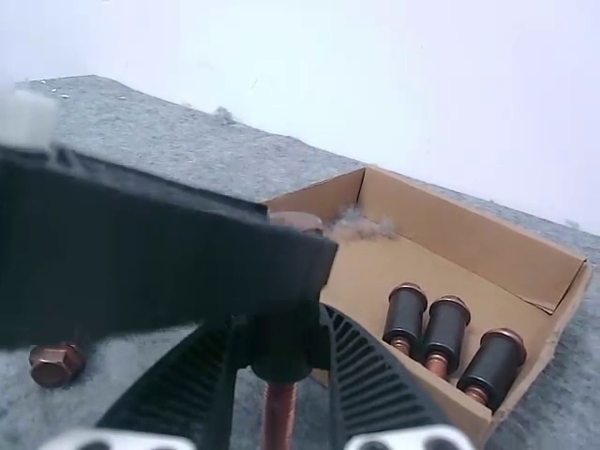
Point [232, 93] and point [525, 329]: which one is nearer to the camera? Point [525, 329]
Figure out whether point [337, 408] or point [78, 411] is nearer the camera. Point [337, 408]
What's the distance from my viewpoint to point [395, 161]? Around 19.2 in
